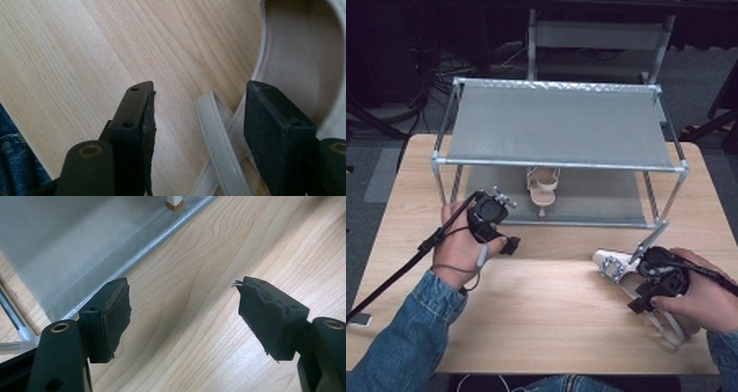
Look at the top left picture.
### need distance point (317, 164) to point (37, 125)
Measure in centimetres.
16.1 centimeters

### Checking: how far is point (49, 76) from my camera right now? Measure in centimetres.
16.8 centimeters

### please estimate depth for point (138, 105)
Measure in centimetres.
8.5 centimeters

### What distance separates point (317, 164) from the camera? Measure in centimetres.
6.6 centimeters

### Tell me the distance between the camera and point (333, 150). Measure in centimetres.
6.7 centimeters

